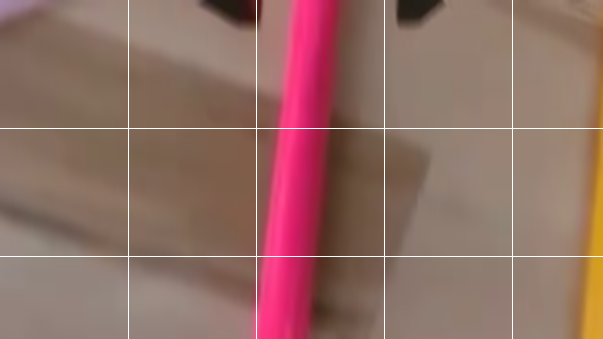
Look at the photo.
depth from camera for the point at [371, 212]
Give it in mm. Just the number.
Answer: 121
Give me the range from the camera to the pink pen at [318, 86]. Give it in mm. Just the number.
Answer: 126
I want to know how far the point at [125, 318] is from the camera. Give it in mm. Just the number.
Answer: 119
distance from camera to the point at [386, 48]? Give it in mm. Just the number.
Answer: 132
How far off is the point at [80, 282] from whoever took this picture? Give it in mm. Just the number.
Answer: 122
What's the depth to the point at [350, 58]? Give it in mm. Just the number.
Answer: 132
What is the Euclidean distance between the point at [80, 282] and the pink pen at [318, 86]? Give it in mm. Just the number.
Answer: 57
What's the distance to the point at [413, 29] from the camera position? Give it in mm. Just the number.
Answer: 133
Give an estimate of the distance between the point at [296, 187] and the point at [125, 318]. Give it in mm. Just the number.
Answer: 38
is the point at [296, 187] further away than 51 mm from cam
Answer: Yes.
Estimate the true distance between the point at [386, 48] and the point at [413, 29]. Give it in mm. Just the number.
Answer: 8
